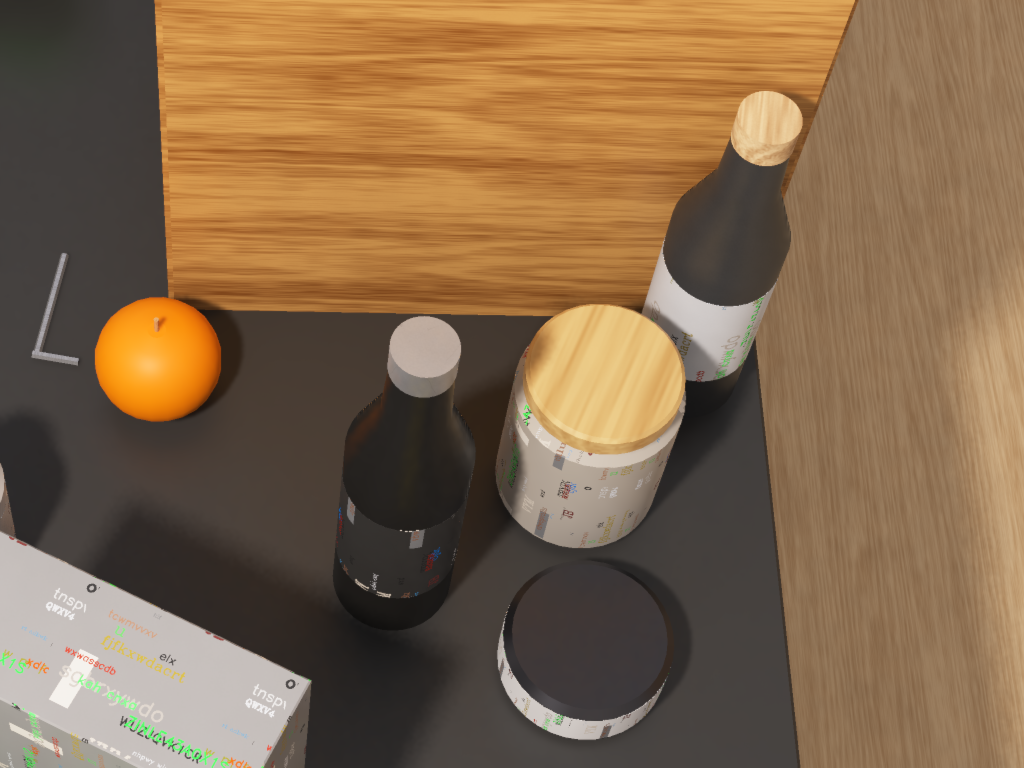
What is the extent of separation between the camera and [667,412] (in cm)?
107.0

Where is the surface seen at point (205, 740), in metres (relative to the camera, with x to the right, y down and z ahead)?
(-0.120, 0.139, 0.873)

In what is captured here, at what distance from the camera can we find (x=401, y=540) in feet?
3.39

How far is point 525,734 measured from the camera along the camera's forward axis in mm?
1105

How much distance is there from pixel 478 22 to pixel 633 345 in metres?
0.18

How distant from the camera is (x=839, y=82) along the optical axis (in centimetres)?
216.7

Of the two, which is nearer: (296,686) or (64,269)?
(296,686)

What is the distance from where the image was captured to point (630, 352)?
1.08 metres

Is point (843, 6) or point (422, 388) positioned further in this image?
point (843, 6)

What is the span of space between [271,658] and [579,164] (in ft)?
0.94

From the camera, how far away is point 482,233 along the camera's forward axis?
1151mm

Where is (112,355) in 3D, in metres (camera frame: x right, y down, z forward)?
(-0.201, -0.014, 1.127)

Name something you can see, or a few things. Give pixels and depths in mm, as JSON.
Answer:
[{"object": "jar", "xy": [590, 425], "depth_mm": 1061}, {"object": "can", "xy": [585, 650], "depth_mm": 1092}]

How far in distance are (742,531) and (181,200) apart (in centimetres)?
33.7

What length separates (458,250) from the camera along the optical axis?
1.16 metres

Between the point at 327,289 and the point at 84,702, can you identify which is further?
the point at 327,289

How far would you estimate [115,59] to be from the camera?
1280 millimetres

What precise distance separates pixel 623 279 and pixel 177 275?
0.24 m
